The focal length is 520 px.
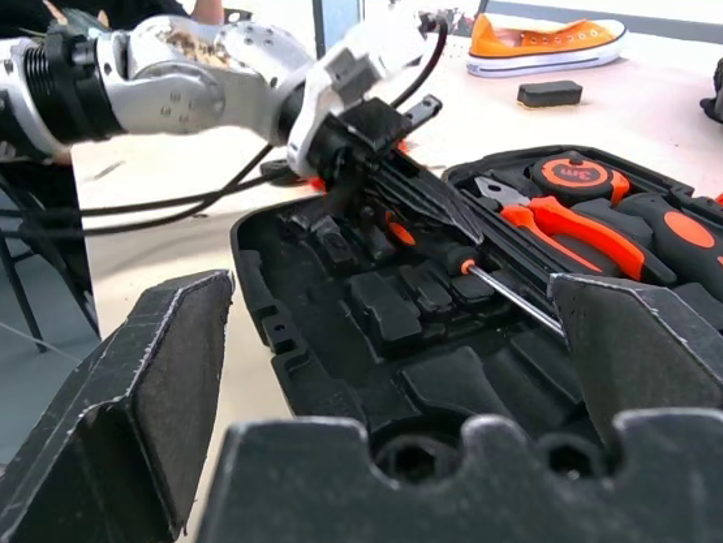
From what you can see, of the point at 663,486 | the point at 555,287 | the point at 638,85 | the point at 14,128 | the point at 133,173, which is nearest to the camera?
the point at 663,486

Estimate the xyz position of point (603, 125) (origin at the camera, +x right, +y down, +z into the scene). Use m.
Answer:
(0.260, -0.157, 0.548)

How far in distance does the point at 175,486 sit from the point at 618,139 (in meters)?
0.551

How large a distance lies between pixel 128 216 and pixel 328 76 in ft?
0.716

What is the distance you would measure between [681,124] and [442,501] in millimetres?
624

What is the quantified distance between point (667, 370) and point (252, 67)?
294 mm

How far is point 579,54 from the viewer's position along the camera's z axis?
0.718m

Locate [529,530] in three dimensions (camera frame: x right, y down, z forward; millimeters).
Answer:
(13, 21, 41)

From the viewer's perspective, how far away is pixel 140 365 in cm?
6.2

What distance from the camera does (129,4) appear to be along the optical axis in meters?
1.051

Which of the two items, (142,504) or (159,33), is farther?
(159,33)

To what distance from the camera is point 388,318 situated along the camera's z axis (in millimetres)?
253

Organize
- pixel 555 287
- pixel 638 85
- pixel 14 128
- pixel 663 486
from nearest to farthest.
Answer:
pixel 663 486 → pixel 555 287 → pixel 14 128 → pixel 638 85

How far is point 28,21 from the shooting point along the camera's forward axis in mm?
916

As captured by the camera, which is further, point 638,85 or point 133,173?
point 638,85

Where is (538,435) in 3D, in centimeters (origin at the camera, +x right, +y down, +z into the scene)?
(7.0, 6.5, 20.2)

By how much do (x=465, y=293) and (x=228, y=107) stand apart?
182 millimetres

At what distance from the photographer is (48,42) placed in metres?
0.286

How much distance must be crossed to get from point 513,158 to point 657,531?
0.388 metres

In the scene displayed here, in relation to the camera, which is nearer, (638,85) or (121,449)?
(121,449)

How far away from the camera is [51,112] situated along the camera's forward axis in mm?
290

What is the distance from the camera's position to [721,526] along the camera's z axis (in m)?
0.041

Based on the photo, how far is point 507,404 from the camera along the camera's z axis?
8.41 inches
